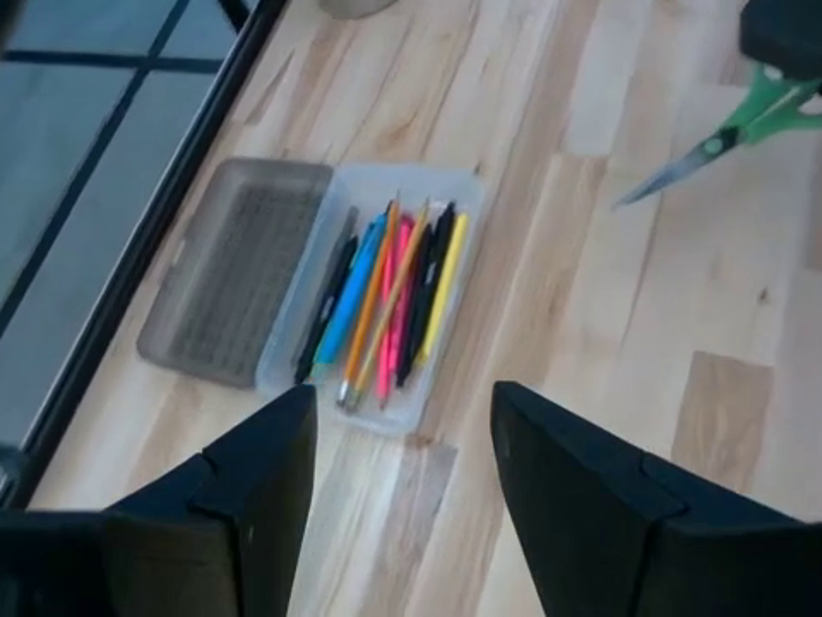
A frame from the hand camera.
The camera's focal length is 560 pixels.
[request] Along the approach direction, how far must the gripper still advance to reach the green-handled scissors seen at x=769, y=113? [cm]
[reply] The forward distance from the fingertips along the tool axis to the green-handled scissors seen at x=769, y=113 is 29.0 cm.
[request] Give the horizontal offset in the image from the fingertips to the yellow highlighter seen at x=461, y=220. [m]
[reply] The off-center distance of the yellow highlighter seen at x=461, y=220 from the gripper centerline is 0.075 m right.
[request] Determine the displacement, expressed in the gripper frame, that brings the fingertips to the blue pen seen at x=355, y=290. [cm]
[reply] In the gripper frame, the offset from the fingertips to the blue pen seen at x=355, y=290 is 1.3 cm left, 8.3 cm down and 34.1 cm forward.
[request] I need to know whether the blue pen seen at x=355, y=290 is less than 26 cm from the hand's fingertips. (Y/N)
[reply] N
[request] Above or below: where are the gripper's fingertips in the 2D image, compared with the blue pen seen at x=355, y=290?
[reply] The gripper's fingertips appear below the blue pen seen at x=355, y=290 in the 2D image.
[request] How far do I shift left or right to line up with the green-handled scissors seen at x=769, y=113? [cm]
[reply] The side-to-side move that centers the gripper on the green-handled scissors seen at x=769, y=113 is 26.1 cm right.
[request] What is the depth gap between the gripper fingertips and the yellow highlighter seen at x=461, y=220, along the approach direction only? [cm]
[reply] The gripper's remaining advance to be level with the yellow highlighter seen at x=461, y=220 is 36.4 cm.
